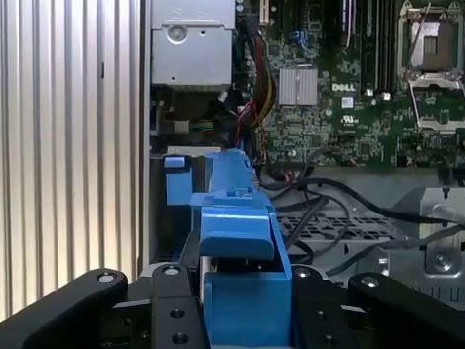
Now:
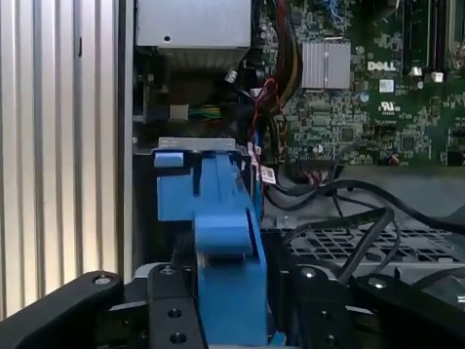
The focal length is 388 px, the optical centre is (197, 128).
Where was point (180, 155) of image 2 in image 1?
[182, 159]
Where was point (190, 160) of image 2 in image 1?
[189, 162]
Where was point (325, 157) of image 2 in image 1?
[298, 159]
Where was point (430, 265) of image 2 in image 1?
[371, 241]
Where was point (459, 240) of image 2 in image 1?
[399, 224]
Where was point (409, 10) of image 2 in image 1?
[365, 43]
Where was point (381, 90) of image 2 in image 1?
[343, 106]
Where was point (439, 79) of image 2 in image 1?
[387, 98]
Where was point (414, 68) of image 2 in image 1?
[367, 90]
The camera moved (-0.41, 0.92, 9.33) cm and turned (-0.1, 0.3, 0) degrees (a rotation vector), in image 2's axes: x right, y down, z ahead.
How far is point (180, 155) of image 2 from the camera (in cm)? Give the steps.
In image 1: (182, 159)
Lens distortion: small
Corrected for the turn = (182, 159) rotated by (0.1, -0.3, 0) degrees = (180, 158)
Disparity in y = 158 − 155 = 3 px, too small to triangulate
Estimated depth ≈ 22.2 cm
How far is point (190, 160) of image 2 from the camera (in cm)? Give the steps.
In image 1: (189, 162)
Lens distortion: small
Corrected for the turn = (189, 162) rotated by (0.1, -0.3, 0) degrees = (187, 161)
Disparity in x = 187 − 190 = -3 px, too small to triangulate
Estimated depth ≈ 22.8 cm
